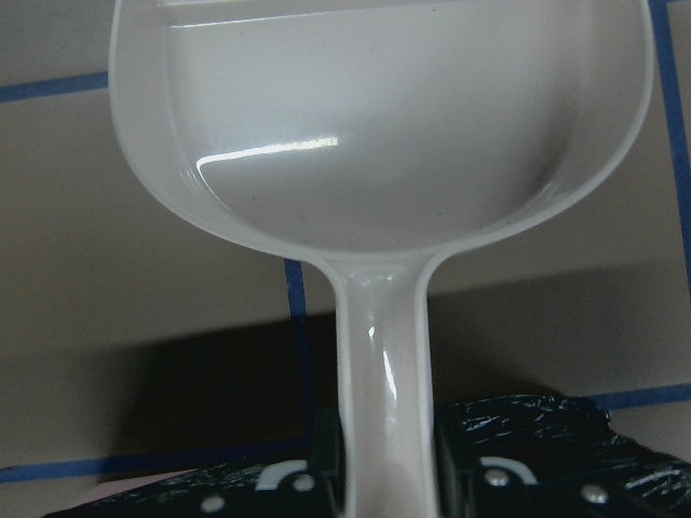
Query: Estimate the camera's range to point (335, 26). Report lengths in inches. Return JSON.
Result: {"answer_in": 9.2}
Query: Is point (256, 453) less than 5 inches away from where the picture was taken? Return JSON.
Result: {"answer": false}
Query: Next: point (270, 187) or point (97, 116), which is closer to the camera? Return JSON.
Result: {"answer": "point (270, 187)"}
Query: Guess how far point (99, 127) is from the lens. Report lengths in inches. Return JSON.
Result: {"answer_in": 11.9}
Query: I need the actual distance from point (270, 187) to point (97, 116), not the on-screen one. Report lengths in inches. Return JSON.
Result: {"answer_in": 5.7}
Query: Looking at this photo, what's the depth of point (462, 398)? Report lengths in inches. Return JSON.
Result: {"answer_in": 11.4}
